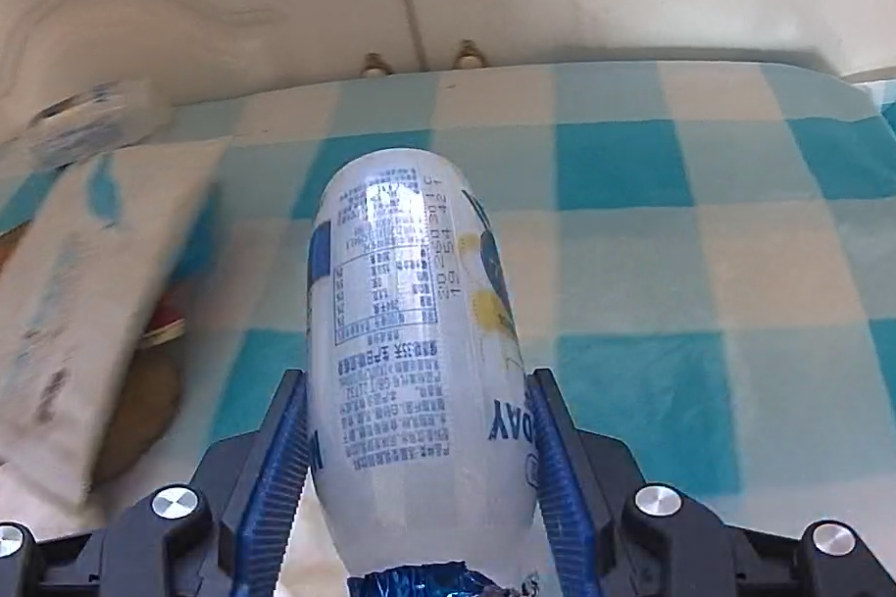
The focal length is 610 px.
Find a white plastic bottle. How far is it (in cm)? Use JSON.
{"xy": [423, 455], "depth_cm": 9.1}
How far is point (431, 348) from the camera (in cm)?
10.2
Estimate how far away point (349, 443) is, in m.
0.10
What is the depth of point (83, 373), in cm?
16.4
